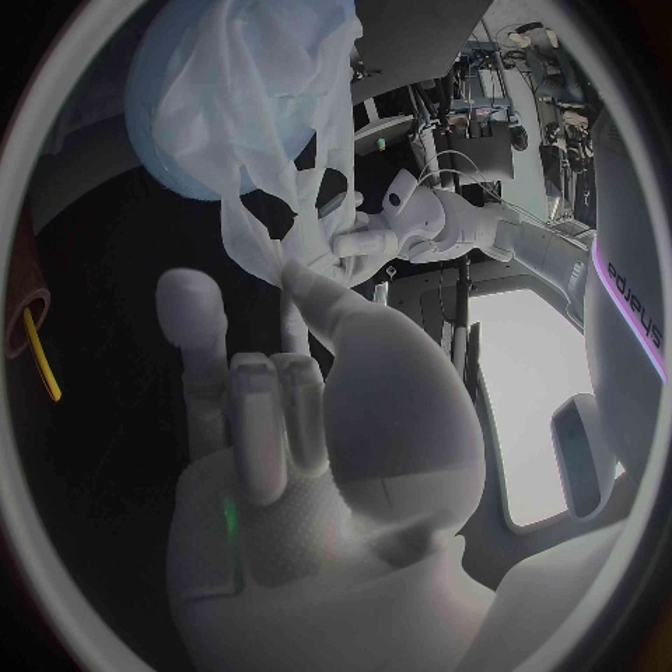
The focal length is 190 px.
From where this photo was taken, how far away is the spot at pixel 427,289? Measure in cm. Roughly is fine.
268 centimeters.
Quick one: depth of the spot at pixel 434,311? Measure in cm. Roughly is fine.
235 centimeters.
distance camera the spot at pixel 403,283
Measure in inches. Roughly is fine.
119 inches.
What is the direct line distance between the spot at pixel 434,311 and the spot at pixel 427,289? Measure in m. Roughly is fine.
0.46 meters.
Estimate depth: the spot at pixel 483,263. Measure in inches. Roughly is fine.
90 inches.
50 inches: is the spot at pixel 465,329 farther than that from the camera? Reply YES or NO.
NO.
